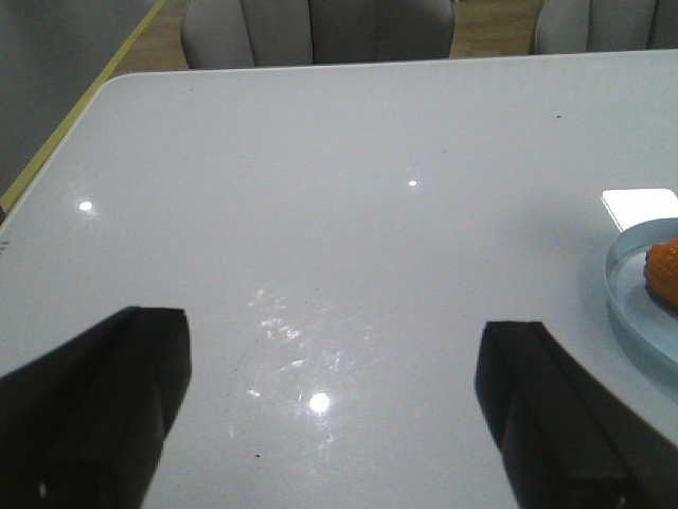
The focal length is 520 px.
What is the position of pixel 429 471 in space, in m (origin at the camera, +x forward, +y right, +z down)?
(0.336, 0.058, 0.154)

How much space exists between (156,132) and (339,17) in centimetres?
48.2

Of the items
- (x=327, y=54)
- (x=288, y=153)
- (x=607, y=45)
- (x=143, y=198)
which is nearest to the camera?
(x=143, y=198)

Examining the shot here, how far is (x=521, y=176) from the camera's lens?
0.566m

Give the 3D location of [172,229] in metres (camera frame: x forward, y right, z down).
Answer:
(0.528, -0.170, -0.001)

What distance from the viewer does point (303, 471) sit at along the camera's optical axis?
340mm

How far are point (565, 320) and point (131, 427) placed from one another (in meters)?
0.404

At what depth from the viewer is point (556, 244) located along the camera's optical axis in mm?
484

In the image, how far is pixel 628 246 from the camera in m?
0.468

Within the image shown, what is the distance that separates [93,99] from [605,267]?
69.1cm

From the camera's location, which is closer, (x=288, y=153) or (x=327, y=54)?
(x=288, y=153)

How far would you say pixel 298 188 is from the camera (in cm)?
57.0

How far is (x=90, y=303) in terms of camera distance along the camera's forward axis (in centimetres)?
45.8

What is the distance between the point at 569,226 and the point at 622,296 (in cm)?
9.1

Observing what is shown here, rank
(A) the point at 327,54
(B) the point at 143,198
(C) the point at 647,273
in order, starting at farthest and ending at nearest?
(A) the point at 327,54 → (B) the point at 143,198 → (C) the point at 647,273

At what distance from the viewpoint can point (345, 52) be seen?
1.020 metres

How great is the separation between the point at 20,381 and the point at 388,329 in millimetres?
359

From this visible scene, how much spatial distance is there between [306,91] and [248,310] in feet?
1.301

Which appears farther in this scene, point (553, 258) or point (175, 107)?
point (175, 107)

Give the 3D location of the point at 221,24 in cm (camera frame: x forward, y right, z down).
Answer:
(91.8, -20.7, -36.1)

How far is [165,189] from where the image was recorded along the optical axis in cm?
58.0

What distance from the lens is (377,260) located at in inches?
18.92

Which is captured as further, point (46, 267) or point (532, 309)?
point (46, 267)
